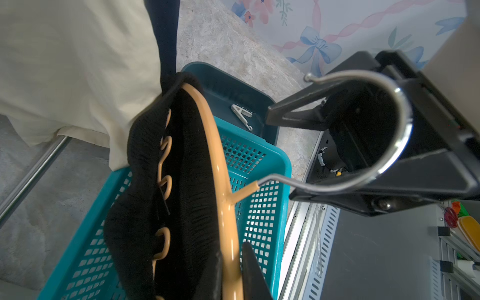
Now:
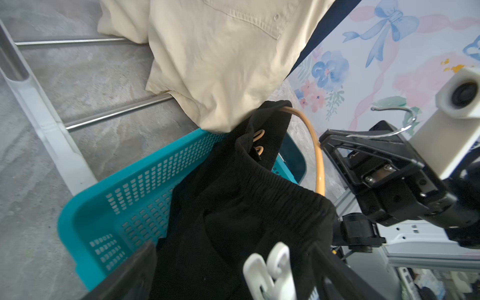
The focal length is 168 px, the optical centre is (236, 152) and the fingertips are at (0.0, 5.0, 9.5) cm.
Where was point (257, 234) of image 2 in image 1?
out of view
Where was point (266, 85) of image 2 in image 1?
[135, 78]
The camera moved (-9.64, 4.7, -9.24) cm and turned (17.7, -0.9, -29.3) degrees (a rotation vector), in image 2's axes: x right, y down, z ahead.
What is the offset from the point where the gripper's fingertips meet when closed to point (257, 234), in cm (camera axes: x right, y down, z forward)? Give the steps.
In image 1: out of view, so can't triangulate
Estimated depth ~ 14.4 cm
Right of the camera ~ 1.8 cm
Down from the camera ~ 6.6 cm
From the fingertips = (right, down, depth) - fingertips = (1.8, 6.6, 14.4) - (0.0, 5.0, 9.5) = (1.8, 1.6, 4.9) cm
Is that point where the fingertips would close? no
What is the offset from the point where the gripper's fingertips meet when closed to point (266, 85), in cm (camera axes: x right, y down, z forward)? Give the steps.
In image 1: (135, 78)
Lens distortion: small
With the camera's turn undone = (135, 78) rotated by (-17.7, 0.9, 29.3) degrees = (181, 99)
Shift in x = 181 - 266 = -85 px
Pixels from centre = 181 - 236 = -55 px
Depth = (focal length * move right - pixels from centre * move ahead) / shift = (168 * (-9.64) - (-55) * (-9.24)) / (-85) = (-1619.52 - 508.2) / (-85) = -2127.72 / (-85) = 25.0 cm
Right of the camera ~ 4.4 cm
Down from the camera ~ -9.4 cm
From the fingertips = (right, down, depth) - fingertips = (4.4, -9.4, 25.0) - (0.0, 5.0, 9.5) = (4.4, -14.4, 15.5) cm
Is that point where the fingertips would close? no
